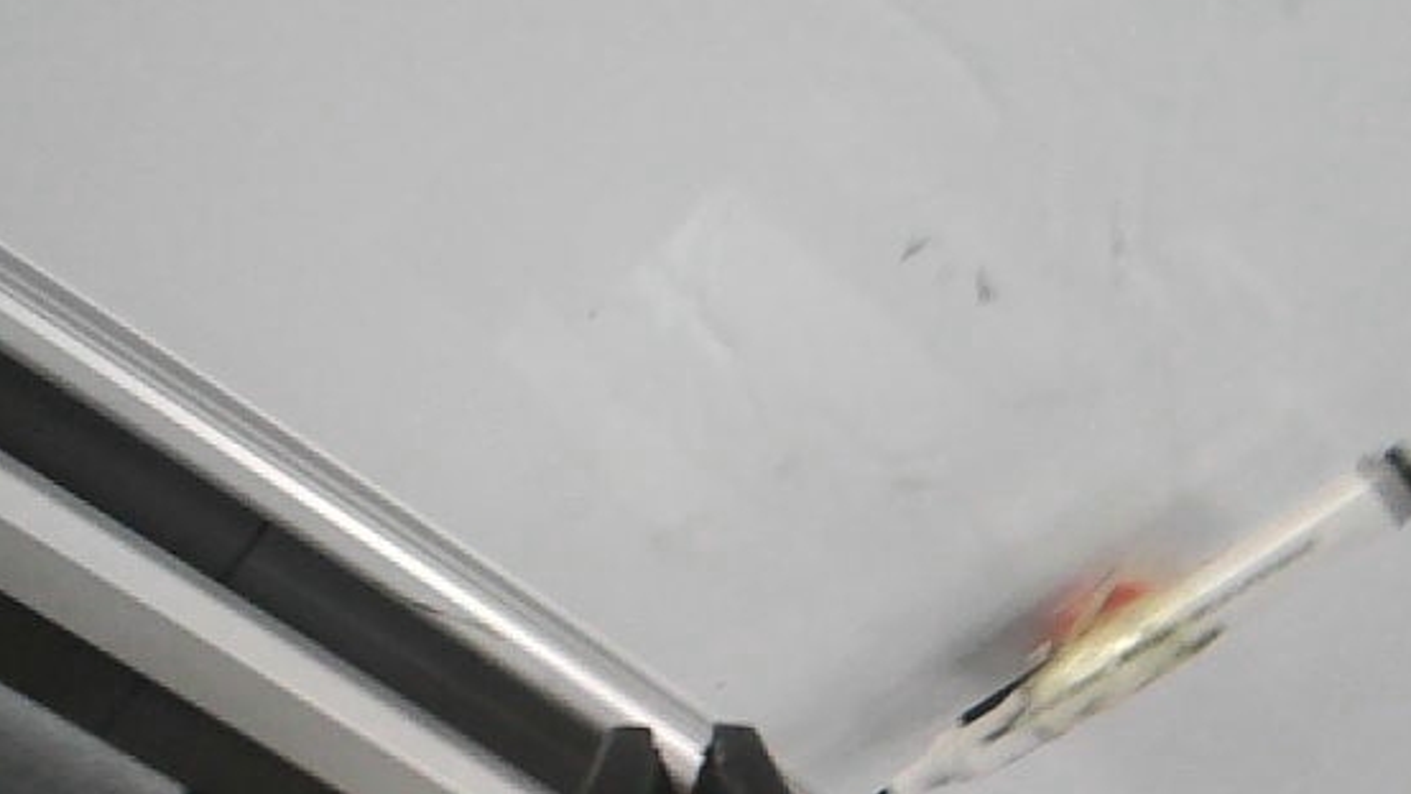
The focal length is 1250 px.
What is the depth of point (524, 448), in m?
0.280
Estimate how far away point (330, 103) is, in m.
0.247
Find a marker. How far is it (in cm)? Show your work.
Position in the image: (1131, 631)
Opposite edges: (1111, 577), (1167, 669)
Span in the image = √((1167 − 1111)² + (669 − 577)²) = 108 px
Actual span ≈ 2.5 cm
Distance from the camera = focal length × actual span ÷ span in the image = 1250 × 2.5 ÷ 108 = 28.9 cm
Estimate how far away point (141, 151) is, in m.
0.251
